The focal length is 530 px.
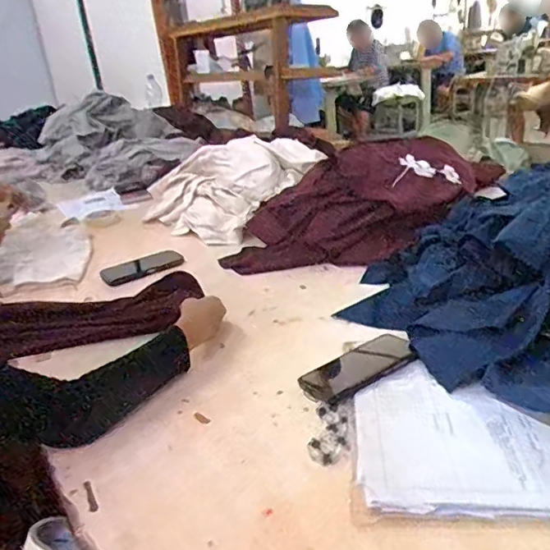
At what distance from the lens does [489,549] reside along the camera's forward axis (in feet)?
1.484

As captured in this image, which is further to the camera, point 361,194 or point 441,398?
point 361,194

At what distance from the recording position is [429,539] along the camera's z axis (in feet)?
1.523

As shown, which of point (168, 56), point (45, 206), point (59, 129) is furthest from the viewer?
point (168, 56)

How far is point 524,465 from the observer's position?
0.519 meters

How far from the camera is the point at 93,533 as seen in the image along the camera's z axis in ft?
1.705

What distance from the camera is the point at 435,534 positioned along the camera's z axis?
0.468 metres

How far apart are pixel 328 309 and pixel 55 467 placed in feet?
1.522

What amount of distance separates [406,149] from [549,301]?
653mm

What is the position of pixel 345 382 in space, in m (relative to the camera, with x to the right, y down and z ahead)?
(0.090, 0.138, 0.680)

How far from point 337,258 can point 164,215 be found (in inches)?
22.19

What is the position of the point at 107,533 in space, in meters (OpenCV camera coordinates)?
(-0.164, 0.253, 0.520)

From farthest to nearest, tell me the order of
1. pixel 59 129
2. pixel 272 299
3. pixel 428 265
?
pixel 59 129 → pixel 272 299 → pixel 428 265

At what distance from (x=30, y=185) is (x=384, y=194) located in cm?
131.8

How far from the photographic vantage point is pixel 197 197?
138.4 cm

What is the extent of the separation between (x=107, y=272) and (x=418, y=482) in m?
0.835

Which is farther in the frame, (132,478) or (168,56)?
(168,56)

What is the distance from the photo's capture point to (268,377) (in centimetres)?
74.0

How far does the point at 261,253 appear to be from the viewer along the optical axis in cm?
111.3

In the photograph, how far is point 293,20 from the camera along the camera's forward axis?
7.962 feet

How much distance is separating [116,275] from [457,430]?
80.1 centimetres

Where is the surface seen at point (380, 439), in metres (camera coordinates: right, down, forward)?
(0.113, 0.176, 0.569)

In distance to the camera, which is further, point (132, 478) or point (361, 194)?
point (361, 194)
